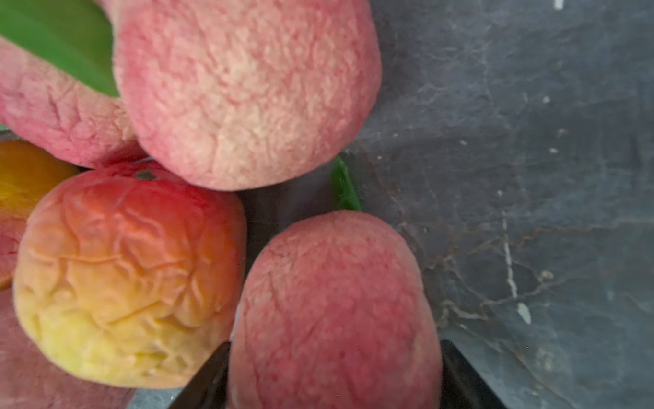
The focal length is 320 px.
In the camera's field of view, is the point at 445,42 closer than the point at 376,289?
No

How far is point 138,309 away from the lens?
8.6cm

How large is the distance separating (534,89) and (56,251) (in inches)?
5.42

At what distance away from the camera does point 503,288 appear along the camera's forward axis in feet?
0.342

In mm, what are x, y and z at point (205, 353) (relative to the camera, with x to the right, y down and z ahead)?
(-34, 39, 96)

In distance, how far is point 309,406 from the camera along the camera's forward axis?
0.212ft

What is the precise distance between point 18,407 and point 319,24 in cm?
15.2

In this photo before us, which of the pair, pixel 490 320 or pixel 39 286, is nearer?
pixel 39 286

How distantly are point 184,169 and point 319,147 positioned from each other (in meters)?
0.030

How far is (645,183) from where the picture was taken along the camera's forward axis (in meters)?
0.085

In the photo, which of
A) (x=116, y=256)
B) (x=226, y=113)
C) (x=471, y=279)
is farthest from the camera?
(x=471, y=279)

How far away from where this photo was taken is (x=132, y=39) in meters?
0.059

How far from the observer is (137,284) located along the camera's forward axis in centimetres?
8.5

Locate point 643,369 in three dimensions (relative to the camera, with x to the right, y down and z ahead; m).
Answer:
(0.091, 0.044, 0.094)

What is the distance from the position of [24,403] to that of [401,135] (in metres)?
0.154

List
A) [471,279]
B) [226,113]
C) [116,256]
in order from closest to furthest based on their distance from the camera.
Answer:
[226,113] → [116,256] → [471,279]

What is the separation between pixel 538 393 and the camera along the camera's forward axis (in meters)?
0.106

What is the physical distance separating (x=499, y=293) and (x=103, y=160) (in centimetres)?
13.1

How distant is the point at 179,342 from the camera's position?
0.091 m

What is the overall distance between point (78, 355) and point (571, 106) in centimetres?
14.8

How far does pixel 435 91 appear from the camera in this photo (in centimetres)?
10.1

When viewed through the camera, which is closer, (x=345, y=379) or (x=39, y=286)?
(x=345, y=379)

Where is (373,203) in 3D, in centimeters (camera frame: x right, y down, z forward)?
(1.7, -0.1, 11.6)
